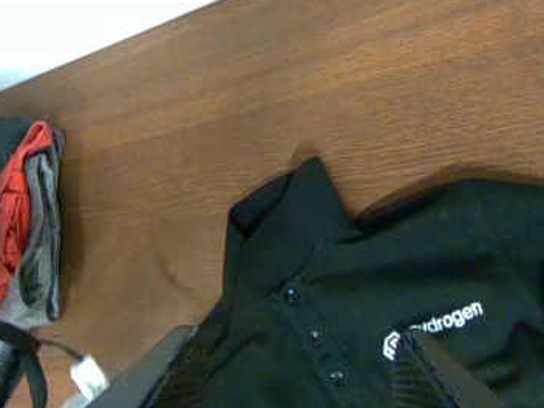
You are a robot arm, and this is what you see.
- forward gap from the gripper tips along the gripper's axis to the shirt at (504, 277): 23.4 centimetres
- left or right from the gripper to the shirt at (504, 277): right
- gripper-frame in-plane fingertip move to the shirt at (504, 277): 15.3 centimetres to the right / 15.7 centimetres down
